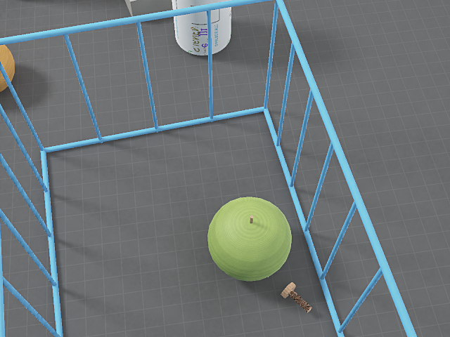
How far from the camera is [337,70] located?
61.2 cm

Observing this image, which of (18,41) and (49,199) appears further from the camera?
(49,199)

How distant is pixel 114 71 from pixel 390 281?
38.7cm

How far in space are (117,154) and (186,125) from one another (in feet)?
0.242

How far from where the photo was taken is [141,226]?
51.9cm

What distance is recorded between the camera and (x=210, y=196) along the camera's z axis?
53.5 cm

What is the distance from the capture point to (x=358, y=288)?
0.491 metres

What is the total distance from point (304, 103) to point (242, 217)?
18.5 centimetres

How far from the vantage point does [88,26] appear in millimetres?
433

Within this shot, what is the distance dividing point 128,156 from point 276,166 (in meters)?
0.143

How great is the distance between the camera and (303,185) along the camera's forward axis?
54.1 cm

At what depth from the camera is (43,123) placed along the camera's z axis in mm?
576

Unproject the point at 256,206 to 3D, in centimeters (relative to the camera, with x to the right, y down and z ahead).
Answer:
(2.6, 3.0, 46.2)

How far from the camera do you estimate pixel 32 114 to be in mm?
581

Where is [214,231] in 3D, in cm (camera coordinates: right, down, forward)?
(-0.8, 5.0, 46.1)

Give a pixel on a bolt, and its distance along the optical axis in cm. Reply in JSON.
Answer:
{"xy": [295, 296], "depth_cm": 47.8}

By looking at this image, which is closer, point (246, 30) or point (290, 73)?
point (290, 73)
